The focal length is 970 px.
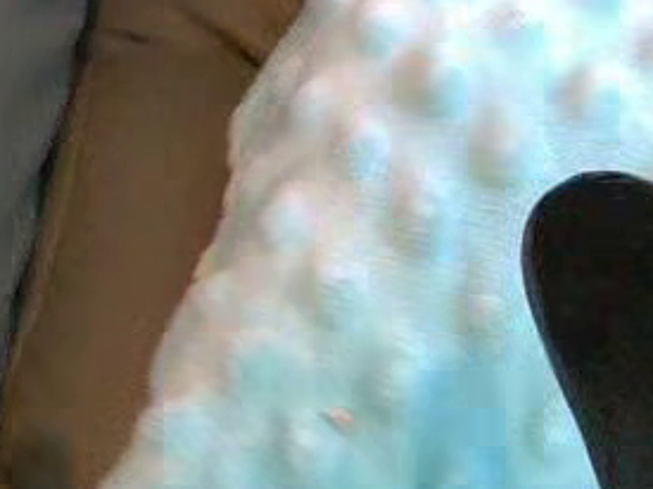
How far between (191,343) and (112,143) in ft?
0.386

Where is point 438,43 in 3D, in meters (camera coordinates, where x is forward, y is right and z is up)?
(0.198, 0.022, 0.040)

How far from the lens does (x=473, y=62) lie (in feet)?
0.637

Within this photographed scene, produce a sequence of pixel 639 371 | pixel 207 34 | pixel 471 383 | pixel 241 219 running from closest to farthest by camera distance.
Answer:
1. pixel 639 371
2. pixel 471 383
3. pixel 241 219
4. pixel 207 34

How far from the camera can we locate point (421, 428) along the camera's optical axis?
18.2cm

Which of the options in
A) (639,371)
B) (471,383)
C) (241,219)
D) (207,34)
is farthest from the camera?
(207,34)

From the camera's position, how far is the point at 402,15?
0.204m

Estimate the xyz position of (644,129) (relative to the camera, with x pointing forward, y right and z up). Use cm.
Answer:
(18.8, 5.8, 2.2)

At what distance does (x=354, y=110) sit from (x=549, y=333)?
10.2cm

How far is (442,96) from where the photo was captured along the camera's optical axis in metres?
0.193

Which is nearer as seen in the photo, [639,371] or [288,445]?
[639,371]

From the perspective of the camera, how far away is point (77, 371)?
0.834 ft

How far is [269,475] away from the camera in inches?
7.45

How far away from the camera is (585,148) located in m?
0.186

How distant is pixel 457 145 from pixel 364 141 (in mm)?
18

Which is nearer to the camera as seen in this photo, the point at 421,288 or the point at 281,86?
the point at 421,288

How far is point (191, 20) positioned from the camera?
1.095 feet

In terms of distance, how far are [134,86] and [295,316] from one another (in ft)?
0.501

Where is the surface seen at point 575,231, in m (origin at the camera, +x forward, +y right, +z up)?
(0.101, 0.024, 0.002)

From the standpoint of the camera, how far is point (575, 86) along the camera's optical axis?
191 mm

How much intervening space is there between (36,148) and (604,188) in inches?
8.34

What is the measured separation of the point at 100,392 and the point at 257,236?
0.078 metres

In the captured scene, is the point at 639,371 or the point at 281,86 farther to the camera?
the point at 281,86
